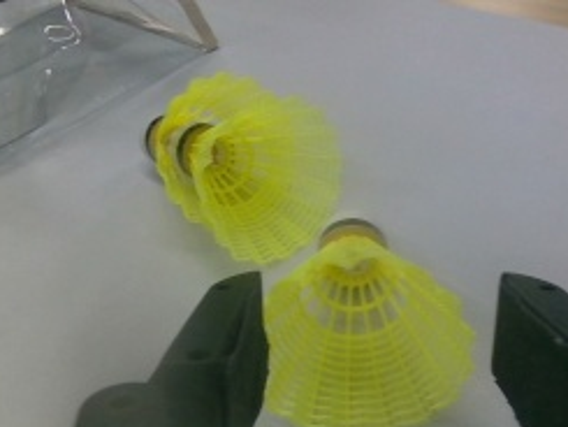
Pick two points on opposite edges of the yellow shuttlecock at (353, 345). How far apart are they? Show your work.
True size ≈ 6.5 cm
Opposite edges: (280, 284), (433, 412)
Apparent size = sqrt((433 - 280)^2 + (412 - 284)^2) = 199 px
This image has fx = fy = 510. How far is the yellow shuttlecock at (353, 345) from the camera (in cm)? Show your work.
Distance from the camera = focal length * true size / apparent size = 510 * 6.5 / 199 = 16.7 cm
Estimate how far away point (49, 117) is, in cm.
31.4
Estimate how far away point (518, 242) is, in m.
0.207
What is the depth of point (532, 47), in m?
0.313
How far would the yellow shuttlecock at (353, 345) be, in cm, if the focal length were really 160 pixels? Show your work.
Distance from the camera = focal length * true size / apparent size = 160 * 6.5 / 199 = 5.2 cm
